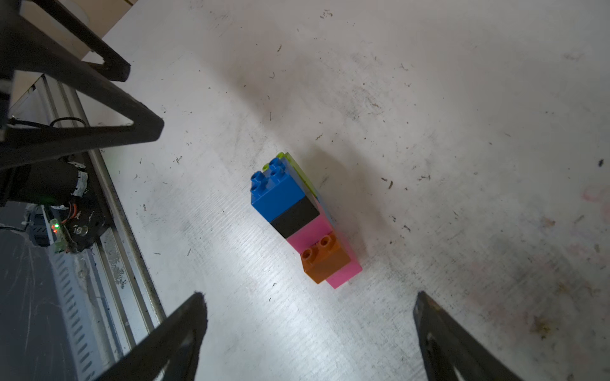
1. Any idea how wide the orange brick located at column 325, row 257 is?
Around 3.2 centimetres, I'd say.
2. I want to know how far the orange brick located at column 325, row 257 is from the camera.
I'd estimate 15.3 centimetres.
